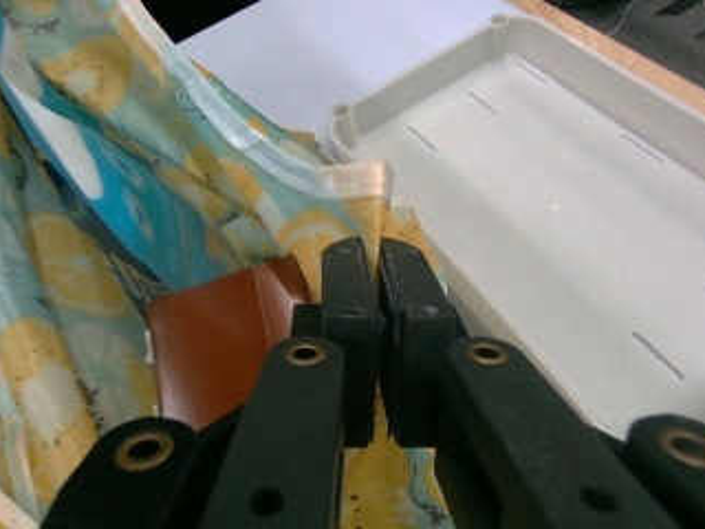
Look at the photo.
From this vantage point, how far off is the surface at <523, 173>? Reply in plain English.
Measured from the camera, the surface at <523, 173> is 370 millimeters away.
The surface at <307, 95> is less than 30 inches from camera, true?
yes
